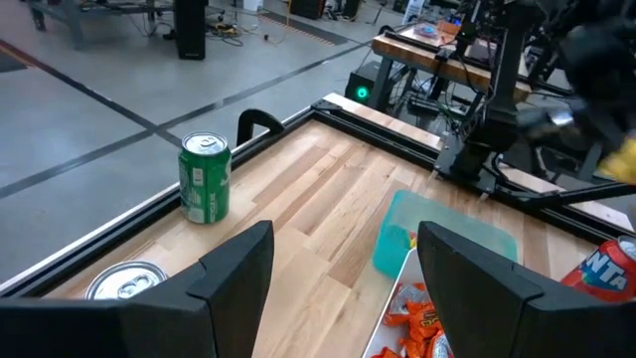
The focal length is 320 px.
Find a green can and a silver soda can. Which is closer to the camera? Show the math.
Green can: at (206, 155), depth ≈ 38.5 cm
Silver soda can: at (131, 276), depth ≈ 24.9 cm
Compare the depths: 24.9 < 38.5
Closer: silver soda can
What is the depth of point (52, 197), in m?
1.507
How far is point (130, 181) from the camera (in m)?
1.702
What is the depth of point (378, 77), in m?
1.888
